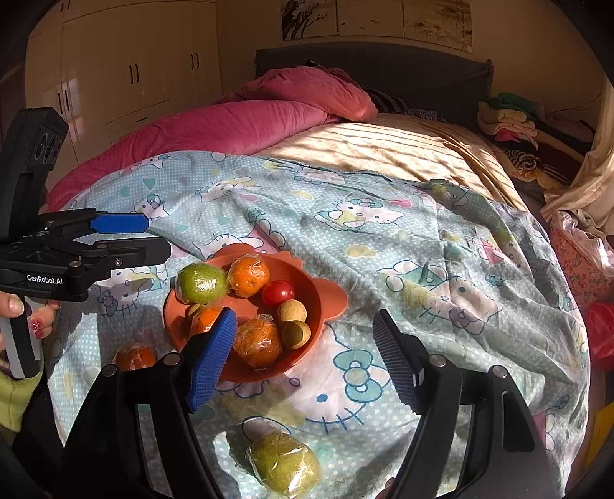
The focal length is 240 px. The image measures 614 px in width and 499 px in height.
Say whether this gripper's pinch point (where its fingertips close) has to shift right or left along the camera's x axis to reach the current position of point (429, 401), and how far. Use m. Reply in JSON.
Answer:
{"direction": "right", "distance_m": 0.035}

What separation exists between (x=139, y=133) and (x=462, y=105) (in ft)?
6.33

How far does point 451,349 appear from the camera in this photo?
137 mm

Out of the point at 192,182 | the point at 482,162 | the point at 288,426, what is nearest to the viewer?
the point at 288,426

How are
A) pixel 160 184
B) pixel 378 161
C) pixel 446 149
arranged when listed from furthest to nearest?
pixel 446 149 → pixel 378 161 → pixel 160 184

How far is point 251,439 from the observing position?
0.410 ft

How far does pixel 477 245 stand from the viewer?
0.836ft

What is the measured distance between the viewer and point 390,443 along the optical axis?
117 mm

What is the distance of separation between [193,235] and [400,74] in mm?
1844

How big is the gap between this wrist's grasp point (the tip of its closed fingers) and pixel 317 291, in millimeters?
73

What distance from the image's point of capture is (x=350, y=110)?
2.800ft

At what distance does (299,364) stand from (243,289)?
9.0 cm

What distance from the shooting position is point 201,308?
0.18 metres

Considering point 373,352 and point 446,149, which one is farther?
point 446,149

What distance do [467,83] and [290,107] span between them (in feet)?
4.94

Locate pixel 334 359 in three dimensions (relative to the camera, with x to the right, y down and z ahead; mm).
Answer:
(23, 80, 164)

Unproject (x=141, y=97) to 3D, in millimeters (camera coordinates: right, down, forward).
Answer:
(-1620, -1541, 1506)

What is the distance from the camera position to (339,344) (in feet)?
0.57

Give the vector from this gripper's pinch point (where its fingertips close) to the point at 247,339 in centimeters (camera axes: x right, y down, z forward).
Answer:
(-4.3, 2.6, 3.0)

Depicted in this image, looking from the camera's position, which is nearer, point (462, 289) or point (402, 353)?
point (402, 353)

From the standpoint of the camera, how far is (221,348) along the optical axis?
0.297 ft

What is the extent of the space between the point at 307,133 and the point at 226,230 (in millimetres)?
576

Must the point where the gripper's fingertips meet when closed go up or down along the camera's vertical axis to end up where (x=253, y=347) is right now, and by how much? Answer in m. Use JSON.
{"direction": "down", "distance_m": 0.031}

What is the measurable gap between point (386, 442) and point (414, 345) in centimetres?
10.5

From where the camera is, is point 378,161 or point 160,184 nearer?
point 160,184

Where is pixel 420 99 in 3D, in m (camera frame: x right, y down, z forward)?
(0.849, -1.126, 1.299)

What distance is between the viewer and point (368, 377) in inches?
5.83
